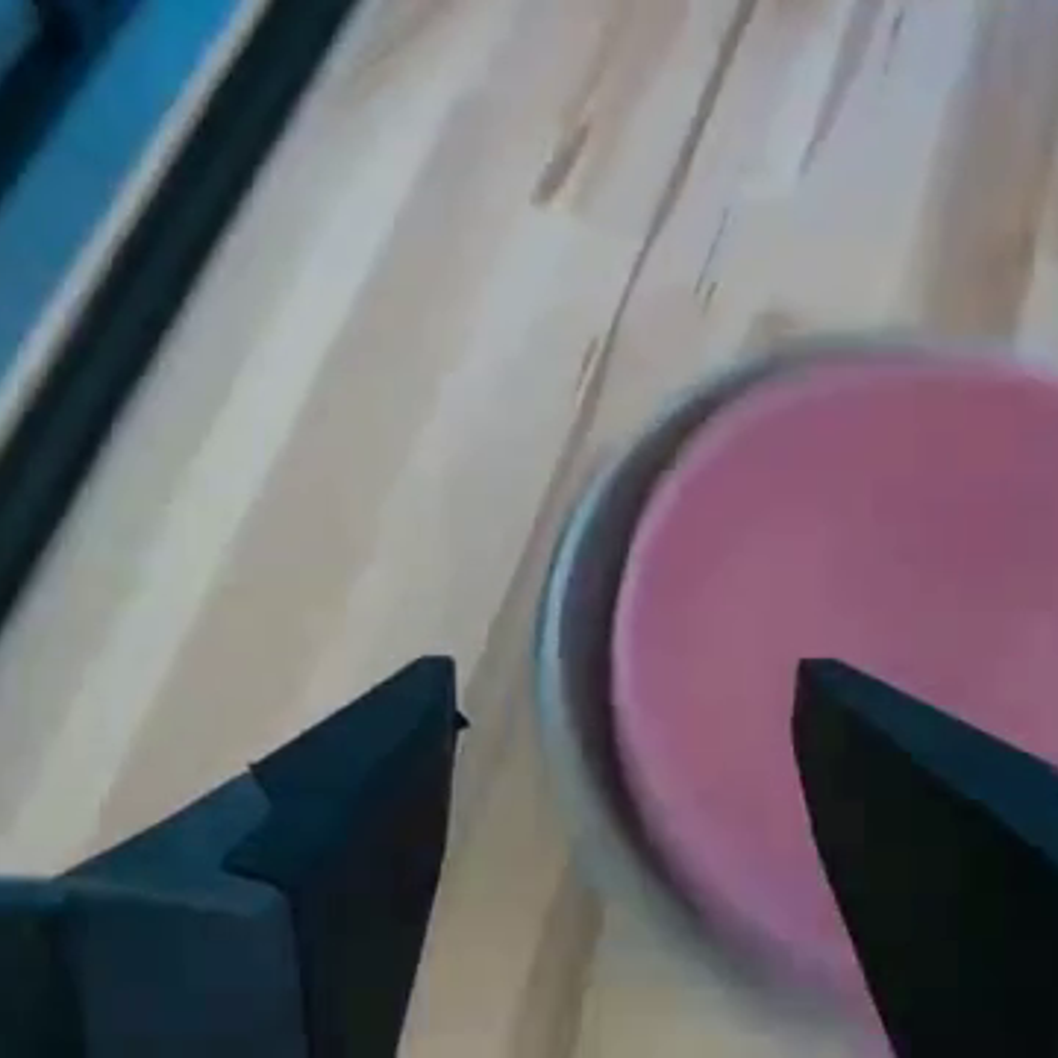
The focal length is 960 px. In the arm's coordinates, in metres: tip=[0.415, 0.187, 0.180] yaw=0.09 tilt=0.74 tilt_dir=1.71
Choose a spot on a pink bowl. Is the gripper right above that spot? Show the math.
Pink bowl: at (918, 518)
Going straight down, the gripper lands at: (614, 814)
Error right in the picture ~ 0.082 m
Error up in the picture ~ 0.077 m
Picture right, in the arm's axes = (cos(yaw), sin(yaw)) = (cos(0.09), sin(0.09)) = (0.996, 0.090)
Picture up, in the arm's axes = (-sin(yaw), cos(yaw)) = (-0.090, 0.996)
Move = error right * picture right + error up * picture up = 0.082 * (0.996, 0.090) + 0.077 * (-0.090, 0.996) = (0.075, 0.084) m
New position = tip + move = (0.415, 0.187) + (0.075, 0.084) = (0.490, 0.271) m
Distance to move = sqrt(0.075**2 + 0.084**2) = 0.113 m
Lined up (within 0.02 m)? 0.113 >= 0.02, so no
